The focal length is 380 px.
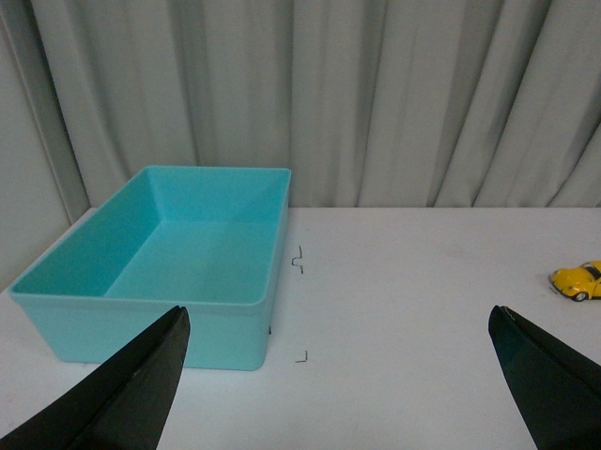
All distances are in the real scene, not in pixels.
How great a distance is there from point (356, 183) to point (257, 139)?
0.179m

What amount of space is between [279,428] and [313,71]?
1.468ft

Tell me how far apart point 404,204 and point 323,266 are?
0.205 m

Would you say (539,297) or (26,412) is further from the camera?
(539,297)

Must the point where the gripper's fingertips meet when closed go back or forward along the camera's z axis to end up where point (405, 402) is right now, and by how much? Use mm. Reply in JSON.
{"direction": "forward", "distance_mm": 262}

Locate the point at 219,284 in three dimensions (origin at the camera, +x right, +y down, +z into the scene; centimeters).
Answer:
(-10.8, 7.3, 50.3)

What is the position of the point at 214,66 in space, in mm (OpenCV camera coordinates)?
(-122, -234, 530)

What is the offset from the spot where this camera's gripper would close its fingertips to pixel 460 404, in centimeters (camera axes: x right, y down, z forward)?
(14.8, 14.9, 26.1)

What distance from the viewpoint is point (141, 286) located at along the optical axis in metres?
0.501

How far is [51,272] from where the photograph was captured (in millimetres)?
387

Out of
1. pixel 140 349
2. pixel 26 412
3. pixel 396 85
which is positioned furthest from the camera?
pixel 396 85

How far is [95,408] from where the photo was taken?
6.4 centimetres

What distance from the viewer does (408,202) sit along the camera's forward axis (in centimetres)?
65.0

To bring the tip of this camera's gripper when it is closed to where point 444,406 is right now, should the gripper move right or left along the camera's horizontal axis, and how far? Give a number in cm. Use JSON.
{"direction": "right", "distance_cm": 13.2}

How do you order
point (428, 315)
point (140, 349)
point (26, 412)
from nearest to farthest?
point (140, 349) → point (26, 412) → point (428, 315)

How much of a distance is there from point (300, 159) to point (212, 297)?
25.8 cm

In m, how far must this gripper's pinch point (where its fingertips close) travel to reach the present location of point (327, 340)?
0.341

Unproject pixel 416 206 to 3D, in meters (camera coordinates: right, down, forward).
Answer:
(0.214, -0.044, 0.690)

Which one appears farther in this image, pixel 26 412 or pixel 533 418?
pixel 26 412

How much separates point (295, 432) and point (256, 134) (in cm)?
42.1

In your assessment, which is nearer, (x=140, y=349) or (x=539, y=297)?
(x=140, y=349)

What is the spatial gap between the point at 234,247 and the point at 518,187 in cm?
49.3

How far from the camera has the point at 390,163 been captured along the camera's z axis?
611 millimetres

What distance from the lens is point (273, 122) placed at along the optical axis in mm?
577

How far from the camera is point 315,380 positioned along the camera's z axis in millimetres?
382

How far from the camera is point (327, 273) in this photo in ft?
1.752

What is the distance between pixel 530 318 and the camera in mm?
466
